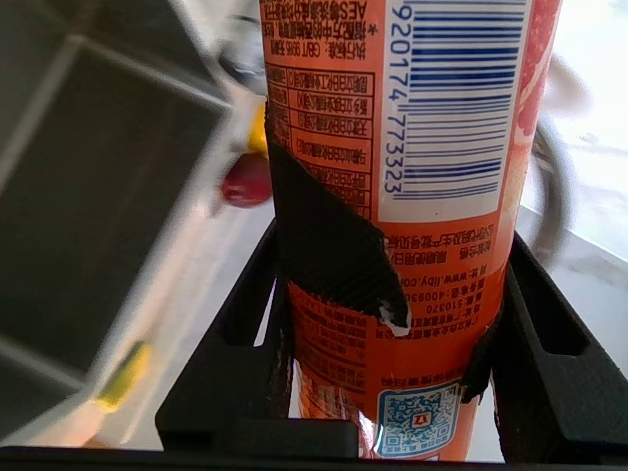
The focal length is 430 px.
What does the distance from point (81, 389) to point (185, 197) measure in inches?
10.60

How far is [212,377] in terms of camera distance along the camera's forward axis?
0.078 m

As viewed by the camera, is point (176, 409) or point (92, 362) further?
point (92, 362)

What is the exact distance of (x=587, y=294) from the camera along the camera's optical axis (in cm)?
63.1

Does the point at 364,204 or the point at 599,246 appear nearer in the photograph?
the point at 364,204

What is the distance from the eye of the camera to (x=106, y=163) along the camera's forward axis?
1.753 feet

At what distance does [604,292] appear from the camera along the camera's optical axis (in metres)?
0.633

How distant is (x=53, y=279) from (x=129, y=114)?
0.718ft

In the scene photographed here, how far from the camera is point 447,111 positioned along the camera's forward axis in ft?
0.224

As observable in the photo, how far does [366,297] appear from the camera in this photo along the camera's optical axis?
8.2cm

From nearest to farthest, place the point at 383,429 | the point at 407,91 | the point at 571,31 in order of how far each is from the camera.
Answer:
the point at 407,91
the point at 383,429
the point at 571,31

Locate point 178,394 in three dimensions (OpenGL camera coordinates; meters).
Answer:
(-0.023, -0.028, -0.075)

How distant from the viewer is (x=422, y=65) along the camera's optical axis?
2.57 inches

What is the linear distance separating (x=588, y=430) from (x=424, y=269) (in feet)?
0.121

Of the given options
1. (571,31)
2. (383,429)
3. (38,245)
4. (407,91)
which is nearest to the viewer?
(407,91)

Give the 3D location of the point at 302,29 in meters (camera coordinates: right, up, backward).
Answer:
(-0.002, 0.034, -0.071)

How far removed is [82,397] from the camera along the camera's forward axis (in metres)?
0.540

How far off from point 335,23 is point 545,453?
79mm

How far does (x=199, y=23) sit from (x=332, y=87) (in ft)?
1.185

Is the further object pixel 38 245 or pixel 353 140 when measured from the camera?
pixel 38 245

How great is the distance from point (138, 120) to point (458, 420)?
0.536 metres

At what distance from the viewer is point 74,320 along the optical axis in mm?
533

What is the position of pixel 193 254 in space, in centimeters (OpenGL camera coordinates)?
(-18.1, -2.9, -66.0)
